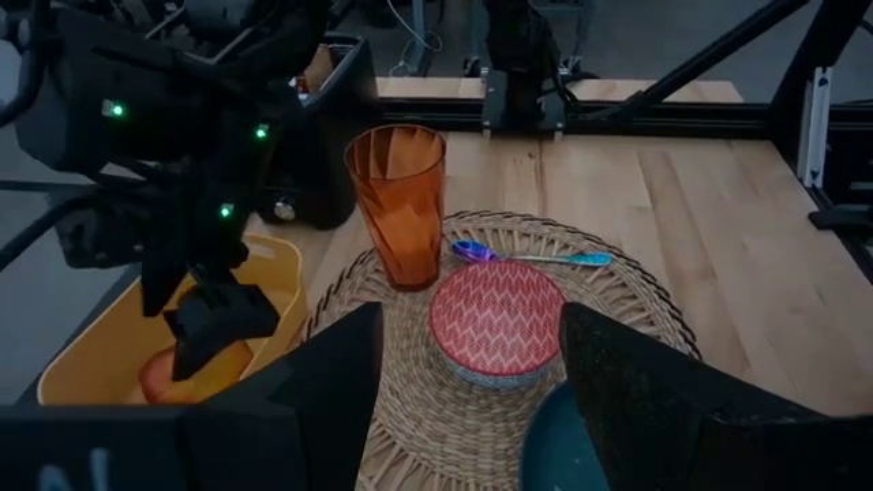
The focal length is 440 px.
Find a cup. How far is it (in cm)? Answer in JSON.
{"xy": [396, 156], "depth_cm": 43.4}
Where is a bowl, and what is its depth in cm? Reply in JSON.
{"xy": [498, 300], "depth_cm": 39.5}
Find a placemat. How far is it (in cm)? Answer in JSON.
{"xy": [450, 424], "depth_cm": 37.6}
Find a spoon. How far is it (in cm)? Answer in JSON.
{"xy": [461, 246], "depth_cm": 49.9}
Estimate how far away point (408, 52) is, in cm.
300.4
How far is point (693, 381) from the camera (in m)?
0.07
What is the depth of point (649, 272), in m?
0.48
